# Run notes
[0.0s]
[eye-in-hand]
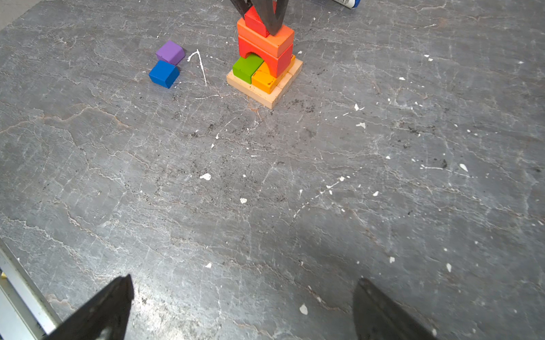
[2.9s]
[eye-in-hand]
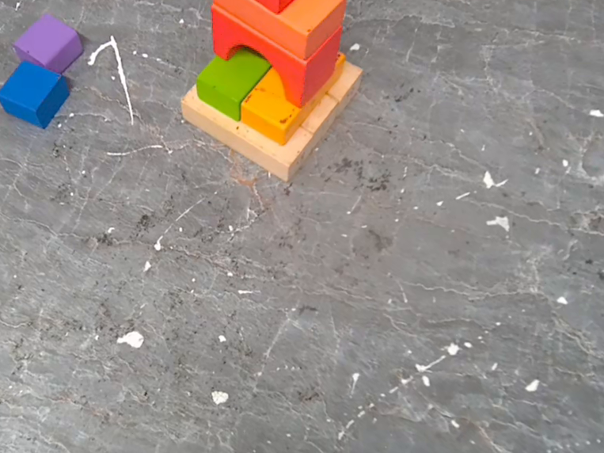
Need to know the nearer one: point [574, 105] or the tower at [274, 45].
the tower at [274, 45]

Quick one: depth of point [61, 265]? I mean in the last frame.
266 millimeters

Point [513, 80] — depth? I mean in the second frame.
350 millimeters

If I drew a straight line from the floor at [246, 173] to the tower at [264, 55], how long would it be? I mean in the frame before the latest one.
130 millimeters

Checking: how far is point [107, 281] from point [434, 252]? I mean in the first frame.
328 millimeters

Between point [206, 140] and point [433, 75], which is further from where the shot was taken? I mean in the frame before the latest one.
point [433, 75]

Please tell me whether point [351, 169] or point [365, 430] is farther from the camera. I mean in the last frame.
point [351, 169]

